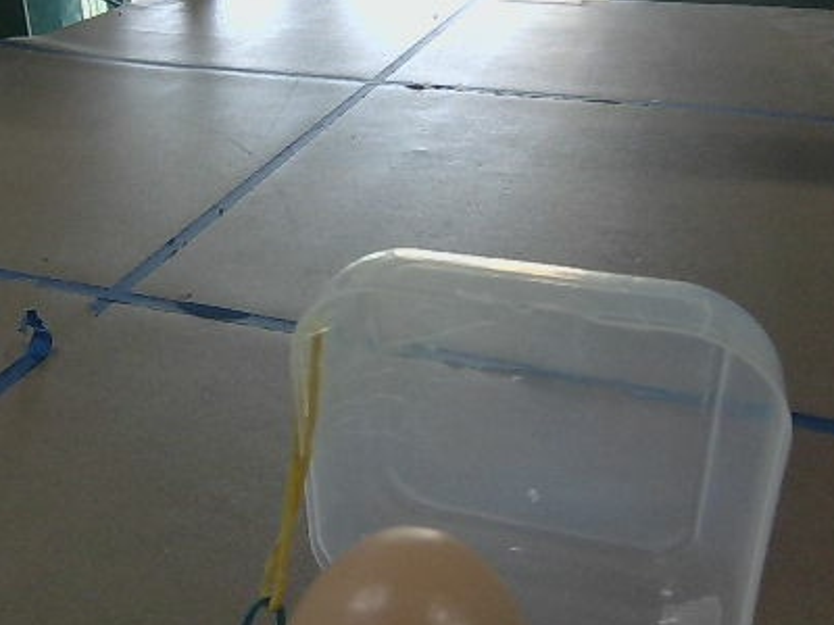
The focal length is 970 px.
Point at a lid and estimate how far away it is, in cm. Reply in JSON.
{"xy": [584, 423], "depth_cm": 21.8}
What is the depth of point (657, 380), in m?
0.20
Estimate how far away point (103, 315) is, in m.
0.48
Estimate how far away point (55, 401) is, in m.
0.41
